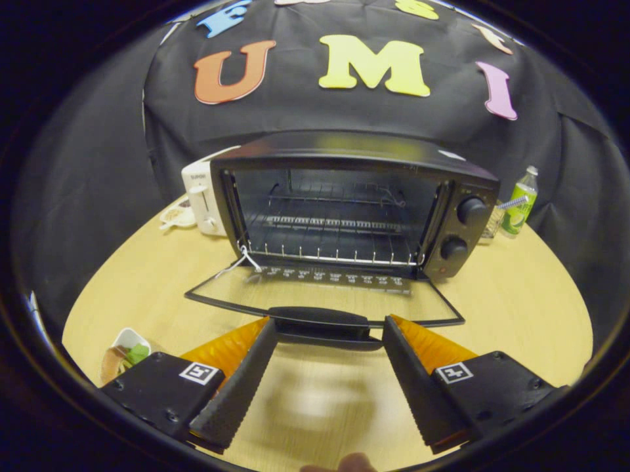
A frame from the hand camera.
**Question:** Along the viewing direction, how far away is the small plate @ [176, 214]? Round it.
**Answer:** 45 cm.

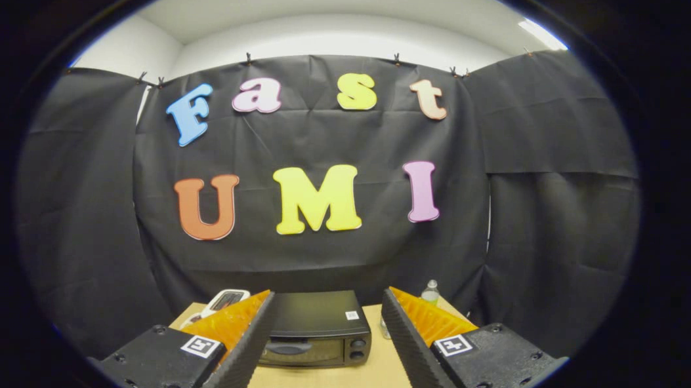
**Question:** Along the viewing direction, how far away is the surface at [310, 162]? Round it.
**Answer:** 87 cm.

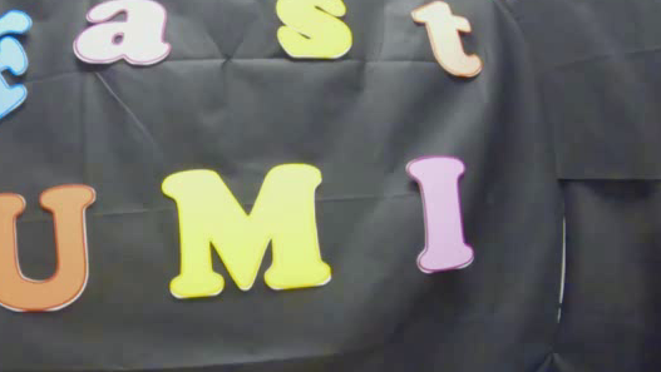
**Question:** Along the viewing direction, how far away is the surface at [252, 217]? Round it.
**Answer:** 84 cm.

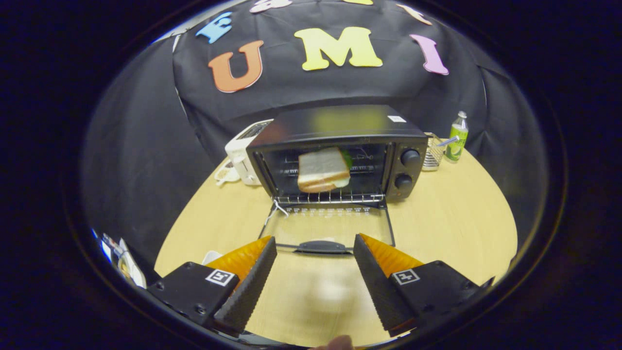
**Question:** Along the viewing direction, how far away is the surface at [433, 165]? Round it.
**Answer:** 37 cm.

